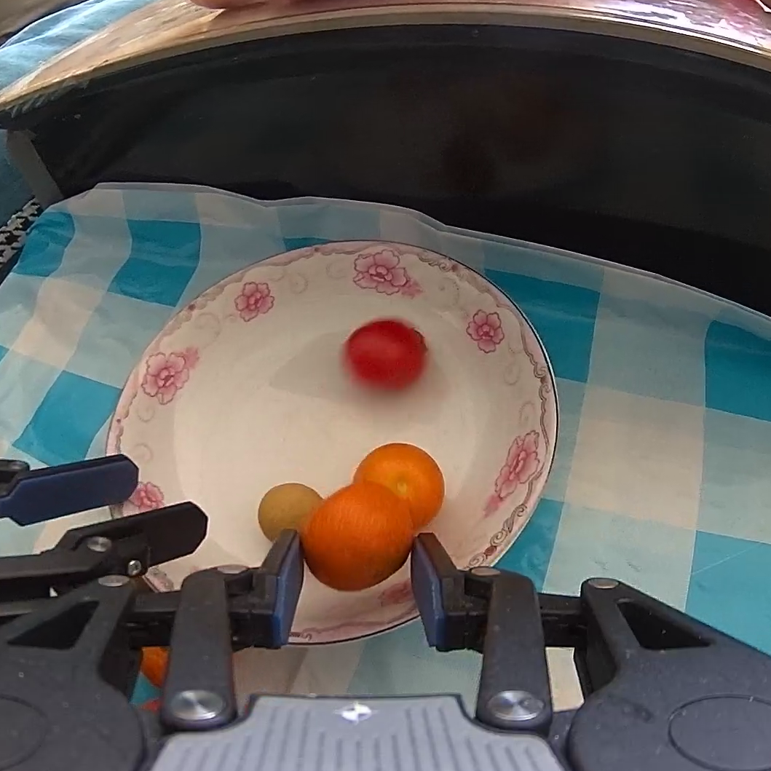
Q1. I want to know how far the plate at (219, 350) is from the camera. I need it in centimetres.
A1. 25.9 cm, roughly.

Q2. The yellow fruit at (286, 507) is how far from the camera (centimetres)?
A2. It's roughly 19.4 cm from the lens.

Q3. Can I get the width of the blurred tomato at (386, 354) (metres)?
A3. Just about 0.036 m.

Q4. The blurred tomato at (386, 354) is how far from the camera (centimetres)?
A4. Roughly 21.9 cm.

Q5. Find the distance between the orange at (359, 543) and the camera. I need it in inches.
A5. The camera is 5.2 in from the orange at (359, 543).

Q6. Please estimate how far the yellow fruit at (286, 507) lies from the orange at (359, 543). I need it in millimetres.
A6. About 67 mm, straight-line.

